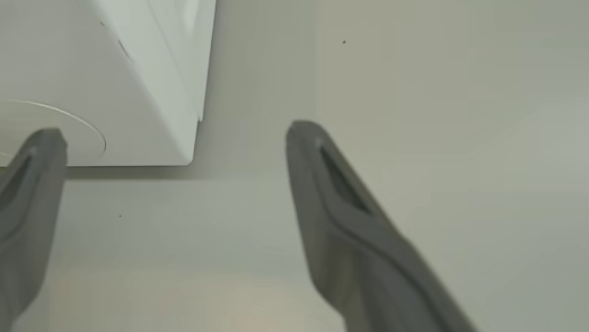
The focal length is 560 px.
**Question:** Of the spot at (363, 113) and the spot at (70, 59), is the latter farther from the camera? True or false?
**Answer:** false

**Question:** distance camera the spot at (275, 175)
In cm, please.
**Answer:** 44.5

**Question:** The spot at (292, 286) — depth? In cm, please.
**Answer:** 40.9

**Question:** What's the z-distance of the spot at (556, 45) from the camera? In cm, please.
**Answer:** 46.8

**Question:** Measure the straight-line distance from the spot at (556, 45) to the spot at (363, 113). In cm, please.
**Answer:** 15.5

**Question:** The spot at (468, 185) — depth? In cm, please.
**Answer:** 42.7

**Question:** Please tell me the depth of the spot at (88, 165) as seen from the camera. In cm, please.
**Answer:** 43.4

